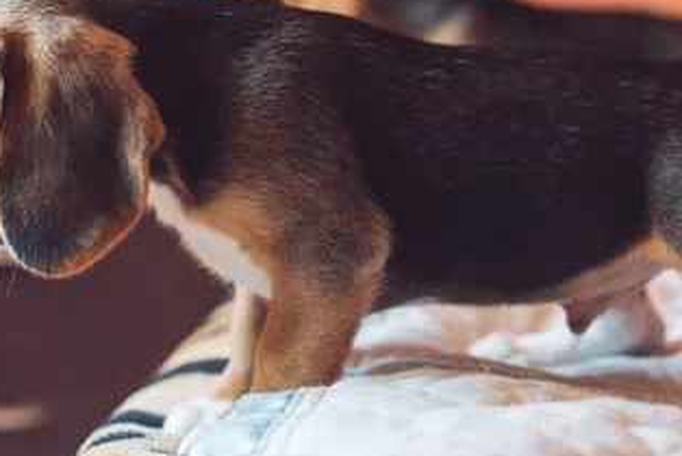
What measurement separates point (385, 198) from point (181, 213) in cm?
12

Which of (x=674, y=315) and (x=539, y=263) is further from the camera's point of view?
(x=674, y=315)

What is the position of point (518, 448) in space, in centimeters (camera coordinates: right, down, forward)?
(8, 10, 64)

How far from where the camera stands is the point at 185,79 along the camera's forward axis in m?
0.77

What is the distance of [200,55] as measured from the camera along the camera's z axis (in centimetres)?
77

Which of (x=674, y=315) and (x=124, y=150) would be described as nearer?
(x=124, y=150)

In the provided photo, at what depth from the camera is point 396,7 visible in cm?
169

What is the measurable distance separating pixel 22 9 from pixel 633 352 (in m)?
0.50

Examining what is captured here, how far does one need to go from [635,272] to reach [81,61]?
0.37 metres

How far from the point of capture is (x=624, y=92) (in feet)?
2.77

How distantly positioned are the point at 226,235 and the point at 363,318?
0.31 feet

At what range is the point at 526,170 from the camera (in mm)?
822

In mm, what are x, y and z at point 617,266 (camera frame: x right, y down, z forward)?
(168, 23, 863)

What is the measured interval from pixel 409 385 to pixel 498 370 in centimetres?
11

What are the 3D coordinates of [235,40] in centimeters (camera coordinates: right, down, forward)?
(-6, -11, 79)

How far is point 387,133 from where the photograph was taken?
2.64ft

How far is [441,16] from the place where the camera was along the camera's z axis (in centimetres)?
167

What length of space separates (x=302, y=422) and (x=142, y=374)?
1.04 meters

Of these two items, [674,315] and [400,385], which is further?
[674,315]

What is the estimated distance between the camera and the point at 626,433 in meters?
0.70

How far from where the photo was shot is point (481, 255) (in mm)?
834
